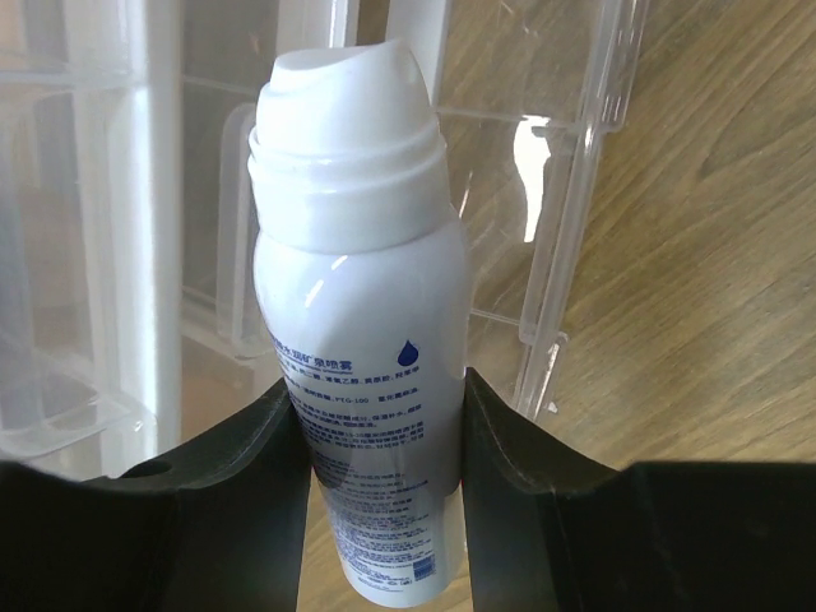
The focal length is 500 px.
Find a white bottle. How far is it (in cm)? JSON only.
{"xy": [364, 270], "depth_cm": 7.9}
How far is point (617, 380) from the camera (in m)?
0.21
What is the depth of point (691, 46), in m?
0.17
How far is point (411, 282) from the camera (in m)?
0.08
